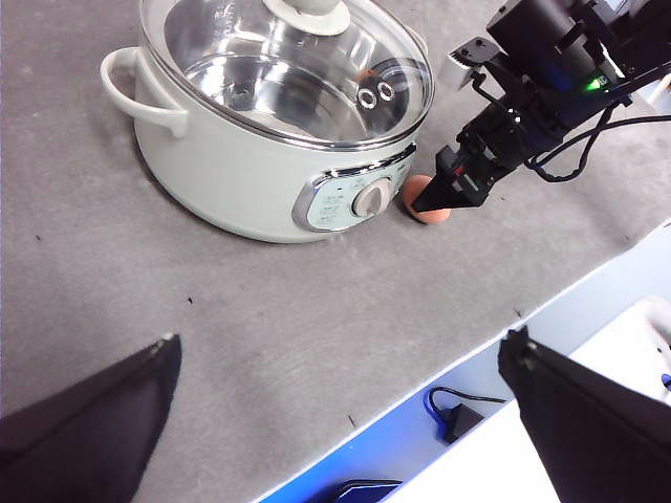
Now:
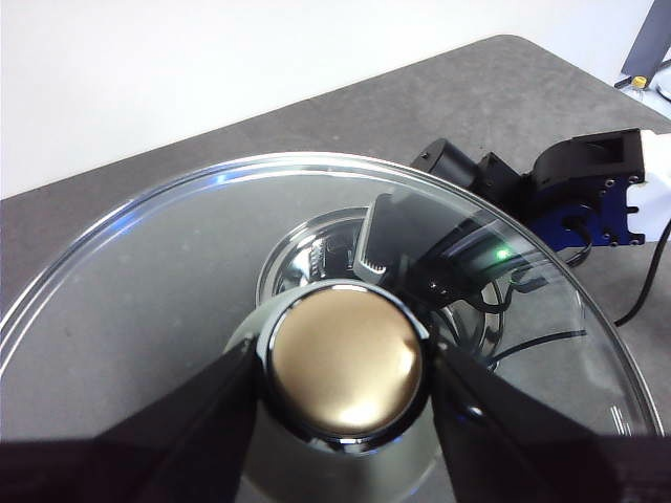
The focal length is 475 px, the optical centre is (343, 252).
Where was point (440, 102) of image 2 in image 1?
out of view
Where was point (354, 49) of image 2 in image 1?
out of view
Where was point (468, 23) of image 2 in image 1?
out of view
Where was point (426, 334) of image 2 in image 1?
moved
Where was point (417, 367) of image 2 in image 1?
moved
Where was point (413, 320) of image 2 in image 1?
moved
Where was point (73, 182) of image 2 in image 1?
out of view
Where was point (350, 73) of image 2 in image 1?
out of view
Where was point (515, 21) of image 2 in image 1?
out of view
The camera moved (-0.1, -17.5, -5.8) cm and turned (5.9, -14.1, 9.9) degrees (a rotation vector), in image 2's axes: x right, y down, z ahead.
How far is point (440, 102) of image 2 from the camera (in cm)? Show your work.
Match in image 1: out of view, so can't triangulate
Depth ≈ 92.9 cm
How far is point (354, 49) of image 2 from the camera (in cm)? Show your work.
Match in image 1: out of view, so can't triangulate
Depth ≈ 87.9 cm
